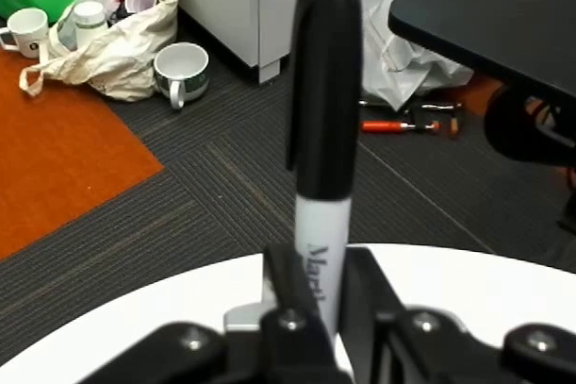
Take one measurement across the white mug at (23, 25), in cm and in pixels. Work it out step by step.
Real size ≈ 10.2 cm
Opposite edges: (15, 51), (30, 8)
Apparent size = √((30 − 15)² + (51 − 8)²) = 46 px
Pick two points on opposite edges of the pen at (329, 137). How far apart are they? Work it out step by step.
Real size ≈ 1.7 cm
Opposite edges: (288, 136), (356, 139)
Apparent size = √((356 − 288)² + (139 − 136)²) = 68 px
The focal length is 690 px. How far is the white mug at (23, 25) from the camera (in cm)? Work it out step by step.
Distance from the camera = focal length × real size / apparent size = 690 × 10.2 / 46 = 153.0 cm
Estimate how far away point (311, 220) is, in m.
0.165
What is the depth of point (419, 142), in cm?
136.8
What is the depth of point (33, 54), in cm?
158.5
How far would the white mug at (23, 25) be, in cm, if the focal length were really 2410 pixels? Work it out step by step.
Distance from the camera = focal length × real size / apparent size = 2410 × 10.2 / 46 = 534.4 cm
